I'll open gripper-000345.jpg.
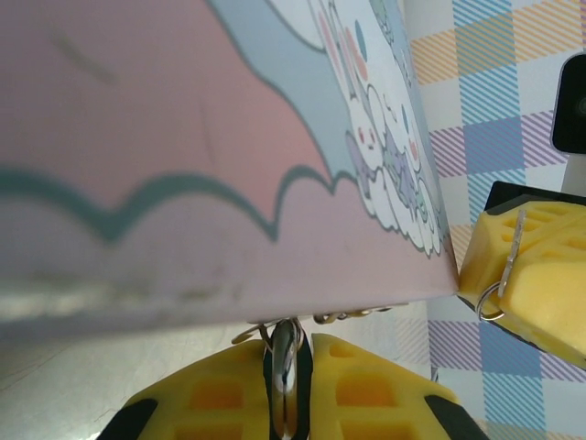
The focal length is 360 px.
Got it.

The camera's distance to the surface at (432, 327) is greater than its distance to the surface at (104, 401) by 564 mm.
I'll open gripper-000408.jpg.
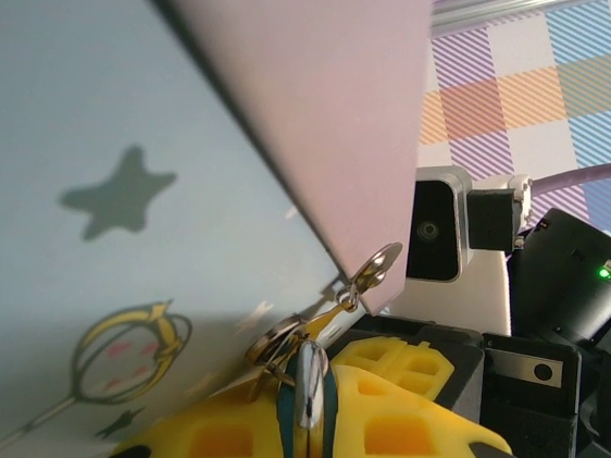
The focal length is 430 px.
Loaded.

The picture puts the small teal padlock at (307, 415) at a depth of 64 mm.
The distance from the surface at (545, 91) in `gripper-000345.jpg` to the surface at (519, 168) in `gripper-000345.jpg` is 128 mm.
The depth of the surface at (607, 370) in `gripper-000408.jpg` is 211 mm.
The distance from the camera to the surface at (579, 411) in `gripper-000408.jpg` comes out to 206 mm.
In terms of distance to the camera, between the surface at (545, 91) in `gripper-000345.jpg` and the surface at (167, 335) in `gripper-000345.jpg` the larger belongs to the surface at (545, 91) in `gripper-000345.jpg`.
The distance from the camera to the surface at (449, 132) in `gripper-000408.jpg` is 692 mm.
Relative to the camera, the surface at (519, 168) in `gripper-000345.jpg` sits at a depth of 601 mm.
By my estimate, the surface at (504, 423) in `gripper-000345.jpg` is 621 mm from the camera.
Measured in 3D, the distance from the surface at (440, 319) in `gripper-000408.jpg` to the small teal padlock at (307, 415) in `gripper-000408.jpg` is 125 mm.
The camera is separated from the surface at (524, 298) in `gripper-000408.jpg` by 216 mm.
